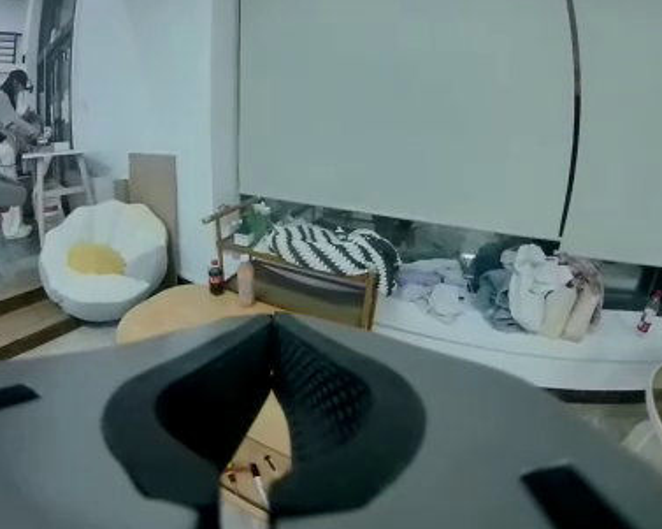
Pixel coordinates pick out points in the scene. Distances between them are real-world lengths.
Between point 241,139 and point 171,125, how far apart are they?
0.494 metres

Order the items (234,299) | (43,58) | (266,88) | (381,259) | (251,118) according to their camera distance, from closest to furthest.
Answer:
(381,259)
(234,299)
(266,88)
(251,118)
(43,58)

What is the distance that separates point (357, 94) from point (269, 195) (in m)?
0.766

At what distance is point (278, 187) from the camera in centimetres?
146.4

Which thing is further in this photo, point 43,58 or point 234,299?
point 43,58

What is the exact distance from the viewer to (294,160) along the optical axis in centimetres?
136.2

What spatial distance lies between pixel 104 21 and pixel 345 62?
239.8 cm

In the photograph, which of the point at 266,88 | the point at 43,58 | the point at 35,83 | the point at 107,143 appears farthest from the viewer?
the point at 35,83

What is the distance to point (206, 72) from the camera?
1.096 meters

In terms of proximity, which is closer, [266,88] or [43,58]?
[266,88]

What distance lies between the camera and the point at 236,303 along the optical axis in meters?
1.099

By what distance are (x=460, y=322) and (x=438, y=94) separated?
100.2cm

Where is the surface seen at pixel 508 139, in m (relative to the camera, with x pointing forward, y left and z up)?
(0.987, -0.782, 0.475)

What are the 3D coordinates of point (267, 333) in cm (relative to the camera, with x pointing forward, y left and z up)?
(11.0, 2.5, -2.9)

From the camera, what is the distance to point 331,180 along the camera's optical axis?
52.58 inches

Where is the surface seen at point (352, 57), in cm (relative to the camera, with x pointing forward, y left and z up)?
(102.7, -14.3, 96.2)

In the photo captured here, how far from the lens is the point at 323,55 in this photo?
1.062 meters

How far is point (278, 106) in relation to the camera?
4.127 feet

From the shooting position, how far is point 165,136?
138.2cm

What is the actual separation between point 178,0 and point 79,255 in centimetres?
182.8

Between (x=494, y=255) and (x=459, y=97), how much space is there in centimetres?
85.5

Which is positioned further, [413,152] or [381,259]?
[413,152]

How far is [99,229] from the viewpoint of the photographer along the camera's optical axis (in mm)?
1491
